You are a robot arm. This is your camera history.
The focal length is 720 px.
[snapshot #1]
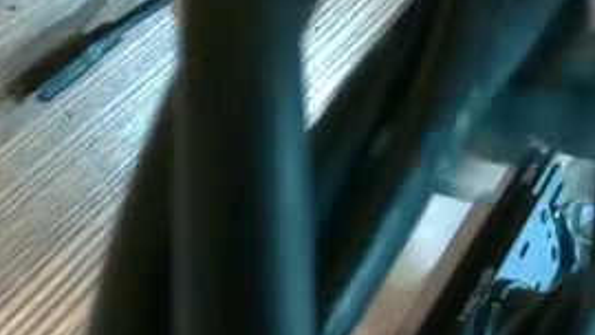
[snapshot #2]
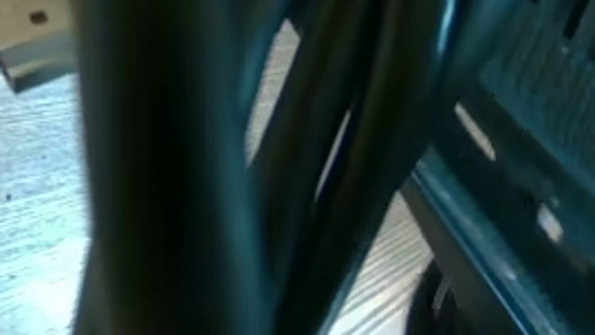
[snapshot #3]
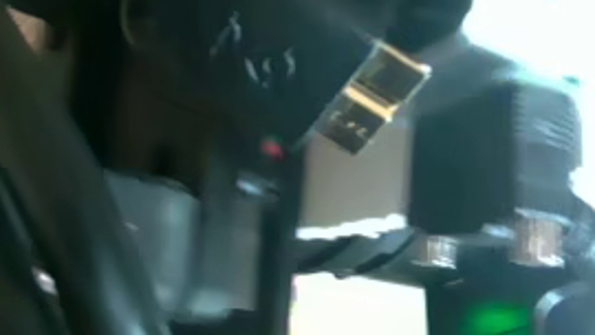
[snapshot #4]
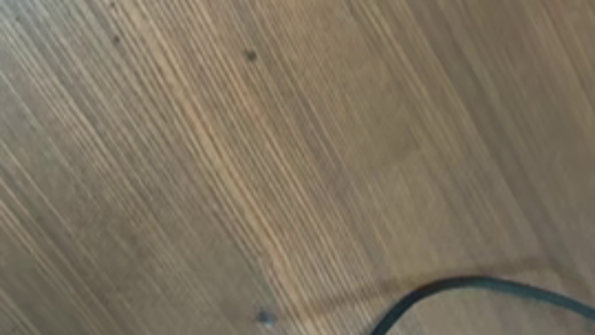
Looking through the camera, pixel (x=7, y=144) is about 278 millimeters away.
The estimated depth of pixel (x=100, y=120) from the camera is 293 millimeters.
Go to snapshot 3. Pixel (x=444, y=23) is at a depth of 93 millimeters.
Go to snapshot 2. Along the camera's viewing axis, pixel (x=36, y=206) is 275 millimeters out.
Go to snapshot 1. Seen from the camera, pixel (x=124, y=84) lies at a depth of 270 millimeters.
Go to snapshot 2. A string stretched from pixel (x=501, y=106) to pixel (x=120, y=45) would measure 41 millimeters.
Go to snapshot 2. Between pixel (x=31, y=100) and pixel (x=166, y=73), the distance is 220 millimeters.
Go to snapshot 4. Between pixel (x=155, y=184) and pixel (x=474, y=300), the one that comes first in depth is pixel (x=155, y=184).
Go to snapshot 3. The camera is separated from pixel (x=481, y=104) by 97 millimeters.
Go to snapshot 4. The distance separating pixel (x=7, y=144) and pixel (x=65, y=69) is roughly 38 millimeters.
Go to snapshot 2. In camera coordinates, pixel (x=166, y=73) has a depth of 60 millimeters.
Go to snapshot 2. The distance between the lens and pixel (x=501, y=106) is 78 millimeters.
